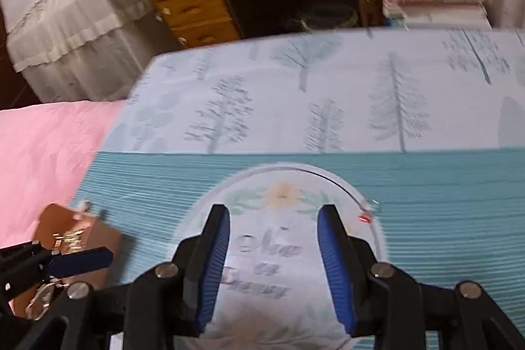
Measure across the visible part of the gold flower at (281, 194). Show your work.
Physical span ≈ 3.3 cm
Edges: (265, 194), (299, 194)
Apparent span = 299 − 265 = 34 px
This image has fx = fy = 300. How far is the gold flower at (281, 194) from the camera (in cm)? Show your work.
Depth = focal length × physical span ÷ apparent span = 300 × 3.3 ÷ 34 = 29.1 cm
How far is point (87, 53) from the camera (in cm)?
136.8
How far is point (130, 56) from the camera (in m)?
1.313
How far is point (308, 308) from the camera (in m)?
0.209
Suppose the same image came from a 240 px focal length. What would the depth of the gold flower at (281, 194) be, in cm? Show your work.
Depth = focal length × physical span ÷ apparent span = 240 × 3.3 ÷ 34 = 23.3 cm
